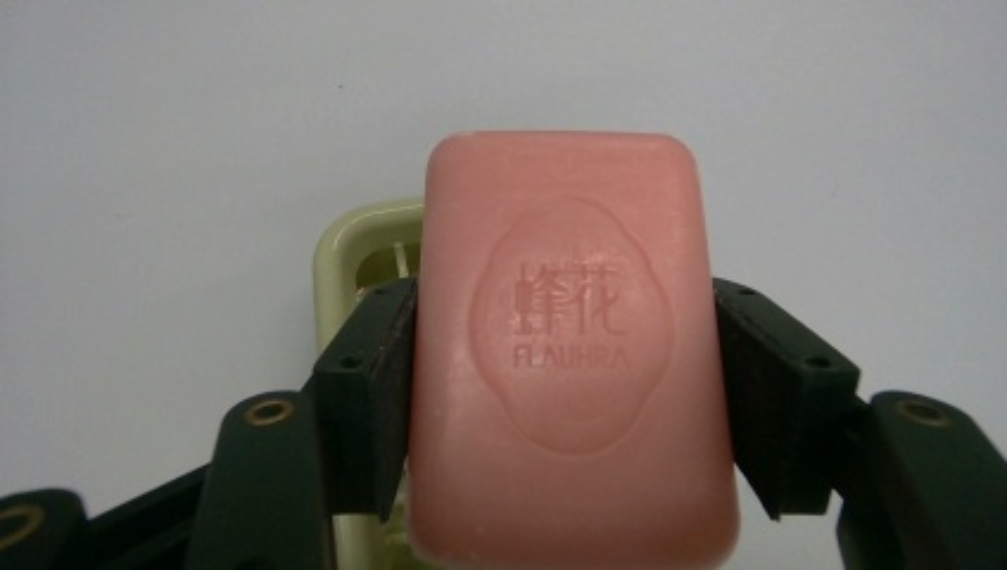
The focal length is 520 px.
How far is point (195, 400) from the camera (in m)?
0.163
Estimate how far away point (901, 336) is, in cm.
18.3
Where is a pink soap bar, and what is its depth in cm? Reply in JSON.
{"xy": [571, 469], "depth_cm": 7.5}
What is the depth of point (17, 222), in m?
0.186
